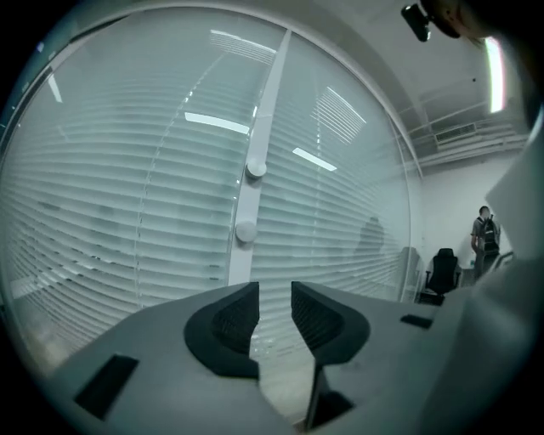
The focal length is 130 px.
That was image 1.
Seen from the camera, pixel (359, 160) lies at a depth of 403 mm.
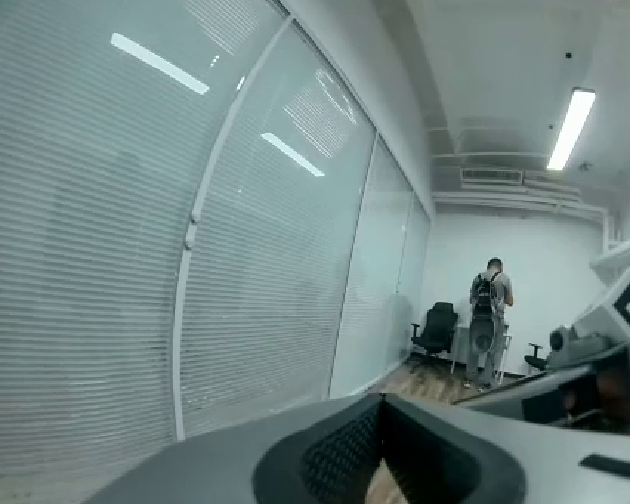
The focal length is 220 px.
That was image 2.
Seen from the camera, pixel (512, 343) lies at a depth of 2562 mm.
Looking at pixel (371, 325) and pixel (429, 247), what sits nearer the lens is pixel (371, 325).
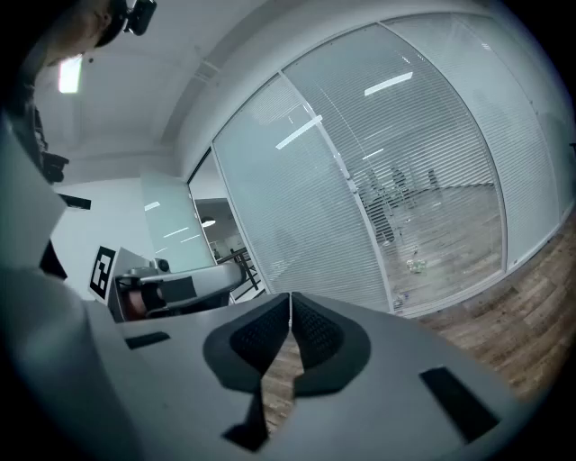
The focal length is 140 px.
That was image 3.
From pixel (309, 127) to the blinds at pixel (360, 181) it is 568 mm.
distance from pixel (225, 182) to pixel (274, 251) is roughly 948 mm
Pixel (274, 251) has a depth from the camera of 1294 mm.
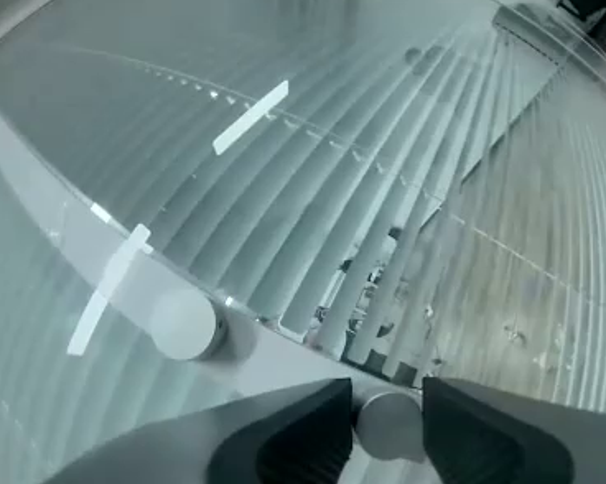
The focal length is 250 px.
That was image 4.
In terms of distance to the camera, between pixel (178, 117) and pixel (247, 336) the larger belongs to pixel (178, 117).
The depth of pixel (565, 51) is 422 mm.
